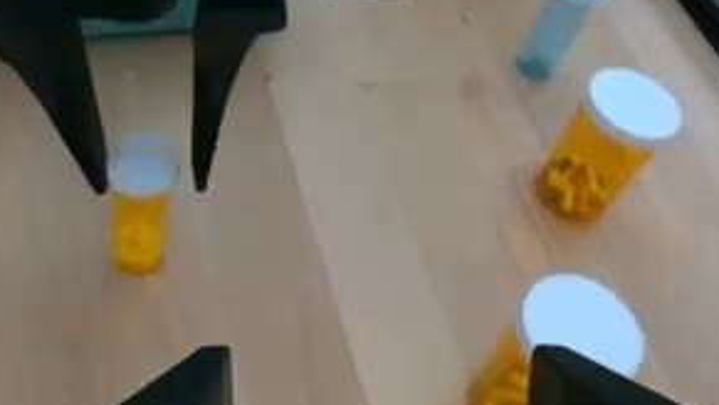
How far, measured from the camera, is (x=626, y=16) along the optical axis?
21.07 inches

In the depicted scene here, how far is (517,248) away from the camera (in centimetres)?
38.8

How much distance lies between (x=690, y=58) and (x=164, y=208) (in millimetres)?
369

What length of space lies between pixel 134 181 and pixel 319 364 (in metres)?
0.10

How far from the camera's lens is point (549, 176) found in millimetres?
409

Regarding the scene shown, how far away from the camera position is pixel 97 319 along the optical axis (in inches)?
12.24

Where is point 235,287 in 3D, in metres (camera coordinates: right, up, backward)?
(-0.053, -0.036, -0.336)

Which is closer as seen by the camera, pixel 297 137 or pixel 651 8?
pixel 297 137

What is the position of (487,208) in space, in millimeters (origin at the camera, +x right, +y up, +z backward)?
(62, -3, -400)

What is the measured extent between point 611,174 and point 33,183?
10.35 inches

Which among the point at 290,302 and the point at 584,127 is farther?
the point at 584,127

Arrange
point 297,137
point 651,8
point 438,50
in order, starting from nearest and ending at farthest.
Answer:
point 297,137
point 438,50
point 651,8

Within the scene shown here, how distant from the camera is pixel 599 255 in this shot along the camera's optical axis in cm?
39.7

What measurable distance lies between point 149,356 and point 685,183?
0.989 ft

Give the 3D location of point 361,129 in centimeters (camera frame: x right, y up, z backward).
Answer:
(0.0, 3.7, -41.3)

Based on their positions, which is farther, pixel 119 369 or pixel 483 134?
pixel 483 134

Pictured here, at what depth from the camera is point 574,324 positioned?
0.28 metres

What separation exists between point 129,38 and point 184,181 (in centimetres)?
9.8

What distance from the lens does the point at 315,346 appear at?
32.8 cm

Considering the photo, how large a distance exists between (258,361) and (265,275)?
42 millimetres

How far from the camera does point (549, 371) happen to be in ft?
0.33

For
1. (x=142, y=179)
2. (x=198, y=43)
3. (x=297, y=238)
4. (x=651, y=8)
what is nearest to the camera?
(x=198, y=43)

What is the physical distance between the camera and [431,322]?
1.146 feet
